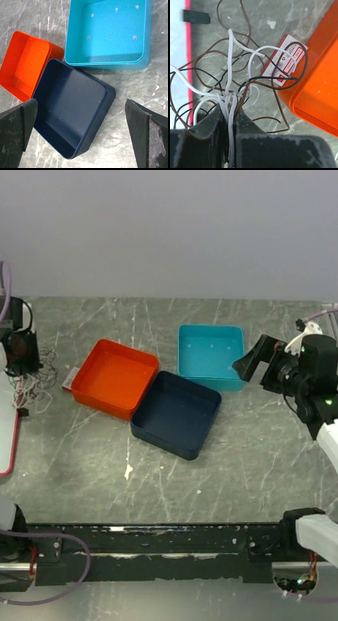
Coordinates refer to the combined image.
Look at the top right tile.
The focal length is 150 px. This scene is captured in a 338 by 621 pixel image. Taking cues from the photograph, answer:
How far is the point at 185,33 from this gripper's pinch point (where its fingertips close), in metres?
0.105

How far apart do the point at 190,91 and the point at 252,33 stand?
0.408 ft

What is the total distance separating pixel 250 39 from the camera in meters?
0.227

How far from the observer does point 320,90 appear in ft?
0.880

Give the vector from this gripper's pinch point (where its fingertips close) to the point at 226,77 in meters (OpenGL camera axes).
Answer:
(-0.022, 0.029, -0.091)

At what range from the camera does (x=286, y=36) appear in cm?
21.9

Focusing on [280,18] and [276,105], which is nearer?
[280,18]

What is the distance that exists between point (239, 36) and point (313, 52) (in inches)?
4.14

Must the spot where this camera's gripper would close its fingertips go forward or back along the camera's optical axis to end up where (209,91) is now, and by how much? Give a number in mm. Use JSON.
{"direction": "forward", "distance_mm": 93}

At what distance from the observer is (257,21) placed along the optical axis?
221 mm

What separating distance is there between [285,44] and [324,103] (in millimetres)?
131

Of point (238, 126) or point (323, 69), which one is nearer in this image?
point (238, 126)

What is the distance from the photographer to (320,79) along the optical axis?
10.31 inches

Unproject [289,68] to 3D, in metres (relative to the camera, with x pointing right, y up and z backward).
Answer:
(0.052, 0.023, -0.233)

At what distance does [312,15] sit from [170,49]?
20.3 cm

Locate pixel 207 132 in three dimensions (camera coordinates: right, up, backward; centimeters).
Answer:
(-2.2, -2.3, -7.1)

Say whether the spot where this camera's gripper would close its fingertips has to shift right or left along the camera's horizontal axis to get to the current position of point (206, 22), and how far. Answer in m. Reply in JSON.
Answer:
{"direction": "left", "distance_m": 0.037}

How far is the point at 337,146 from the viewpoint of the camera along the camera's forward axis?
0.315m

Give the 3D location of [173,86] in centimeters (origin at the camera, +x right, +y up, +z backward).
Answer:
(-10.5, -0.4, -18.6)

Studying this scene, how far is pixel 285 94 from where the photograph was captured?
22.4cm

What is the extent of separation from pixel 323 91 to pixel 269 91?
92mm

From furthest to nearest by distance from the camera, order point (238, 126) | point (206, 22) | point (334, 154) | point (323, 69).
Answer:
point (334, 154), point (323, 69), point (206, 22), point (238, 126)

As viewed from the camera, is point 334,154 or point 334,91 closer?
point 334,91

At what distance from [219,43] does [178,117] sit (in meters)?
0.122

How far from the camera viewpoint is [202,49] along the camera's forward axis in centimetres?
22.1

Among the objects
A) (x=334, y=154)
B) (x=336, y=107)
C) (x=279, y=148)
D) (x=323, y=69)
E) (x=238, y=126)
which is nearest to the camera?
(x=279, y=148)

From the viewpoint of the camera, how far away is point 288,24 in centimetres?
23.0
